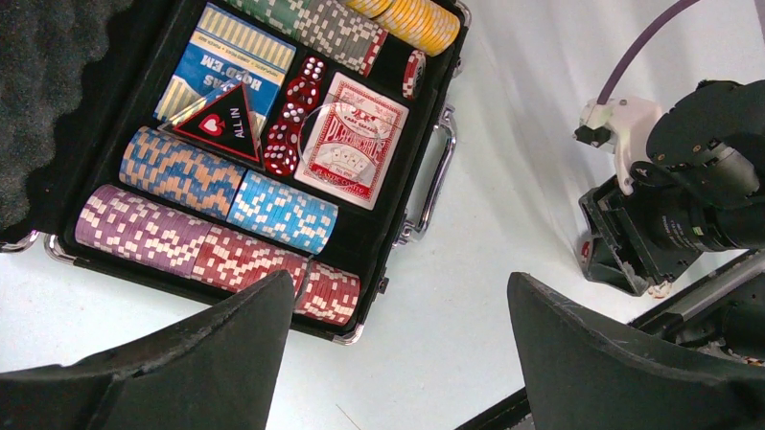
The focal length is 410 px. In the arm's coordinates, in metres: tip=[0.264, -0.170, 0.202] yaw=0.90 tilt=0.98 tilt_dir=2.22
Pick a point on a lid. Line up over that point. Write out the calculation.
Lid: at (57, 112)
Where the gripper would land: (322, 266)
Offset right in the picture ≈ -0.156 m
Offset up in the picture ≈ 0.090 m
Picture right, in the arm's axes = (cos(yaw), sin(yaw)) = (cos(0.90), sin(0.90)) = (0.622, 0.783)
Picture up, in the arm's axes = (-sin(yaw), cos(yaw)) = (-0.783, 0.622)
Move = offset right · picture right + offset up · picture up = -0.156 · (0.622, 0.783) + 0.090 · (-0.783, 0.622) = (-0.168, -0.066) m
Target = tip + move = (0.264, -0.170) + (-0.168, -0.066) = (0.096, -0.236) m
Length of the move = √((-0.168)² + (-0.066)²) = 0.180 m
Lined up already (within 0.02 m)? 0.180 ≥ 0.02, so no
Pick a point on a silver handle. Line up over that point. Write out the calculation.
Silver handle: at (412, 232)
Where the gripper would land: (322, 266)
Offset right in the picture ≈ 0.079 m
Offset up in the picture ≈ 0.027 m
Picture right, in the arm's axes = (cos(yaw), sin(yaw)) = (cos(0.90), sin(0.90)) = (0.622, 0.783)
Picture up, in the arm's axes = (-sin(yaw), cos(yaw)) = (-0.783, 0.622)
Move = offset right · picture right + offset up · picture up = 0.079 · (0.622, 0.783) + 0.027 · (-0.783, 0.622) = (0.028, 0.079) m
Target = tip + move = (0.264, -0.170) + (0.028, 0.079) = (0.292, -0.091) m
Length of the move = √(0.028² + 0.079²) = 0.084 m
Lined up already (within 0.02 m)? 0.084 ≥ 0.02, so no
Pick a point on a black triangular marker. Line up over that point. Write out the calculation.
Black triangular marker: at (218, 126)
Where the gripper would land: (322, 266)
Offset right in the picture ≈ -0.072 m
Offset up in the picture ≈ 0.095 m
Picture right, in the arm's axes = (cos(yaw), sin(yaw)) = (cos(0.90), sin(0.90)) = (0.622, 0.783)
Picture up, in the arm's axes = (-sin(yaw), cos(yaw)) = (-0.783, 0.622)
Move = offset right · picture right + offset up · picture up = -0.072 · (0.622, 0.783) + 0.095 · (-0.783, 0.622) = (-0.119, 0.003) m
Target = tip + move = (0.264, -0.170) + (-0.119, 0.003) = (0.145, -0.167) m
Length of the move = √((-0.119)² + 0.003²) = 0.119 m
Lined up already (within 0.02 m)? 0.119 ≥ 0.02, so no
